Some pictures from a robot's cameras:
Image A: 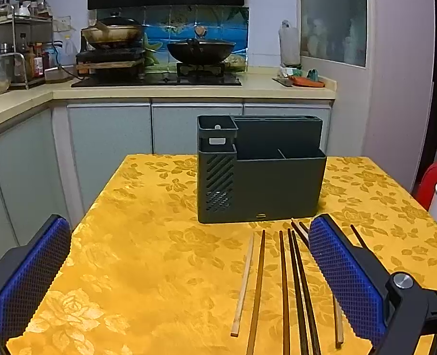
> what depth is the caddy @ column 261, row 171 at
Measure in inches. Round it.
18in
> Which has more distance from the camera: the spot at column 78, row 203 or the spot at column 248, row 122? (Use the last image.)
the spot at column 78, row 203
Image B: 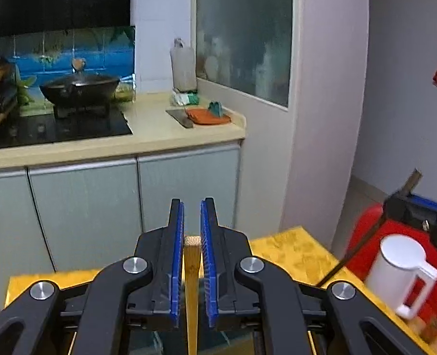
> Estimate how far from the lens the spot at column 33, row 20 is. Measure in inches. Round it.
36in
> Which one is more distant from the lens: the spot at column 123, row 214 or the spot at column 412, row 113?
the spot at column 412, row 113
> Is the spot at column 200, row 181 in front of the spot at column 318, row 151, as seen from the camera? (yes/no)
no
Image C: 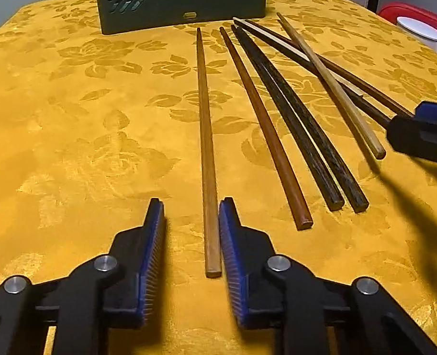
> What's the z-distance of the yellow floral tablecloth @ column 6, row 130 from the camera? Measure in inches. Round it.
7in
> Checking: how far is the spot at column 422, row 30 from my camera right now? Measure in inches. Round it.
19in
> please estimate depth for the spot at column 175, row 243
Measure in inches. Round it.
5in
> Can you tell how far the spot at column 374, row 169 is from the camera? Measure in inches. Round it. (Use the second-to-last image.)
82in
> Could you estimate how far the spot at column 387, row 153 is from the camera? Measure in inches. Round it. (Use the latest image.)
7in
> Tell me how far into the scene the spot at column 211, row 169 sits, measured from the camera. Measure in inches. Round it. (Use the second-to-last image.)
42in
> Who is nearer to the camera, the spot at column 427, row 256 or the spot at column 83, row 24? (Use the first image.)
the spot at column 427, row 256
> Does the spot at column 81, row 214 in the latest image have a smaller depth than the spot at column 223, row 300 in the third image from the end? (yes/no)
yes
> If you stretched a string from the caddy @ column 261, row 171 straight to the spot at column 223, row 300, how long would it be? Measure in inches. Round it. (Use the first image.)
8in
